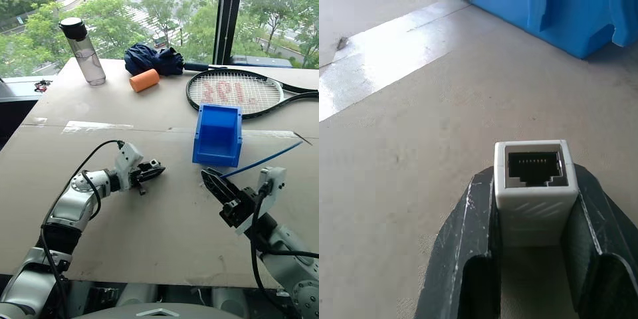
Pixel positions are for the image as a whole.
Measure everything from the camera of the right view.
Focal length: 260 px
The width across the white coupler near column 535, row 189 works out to 2.1 cm.
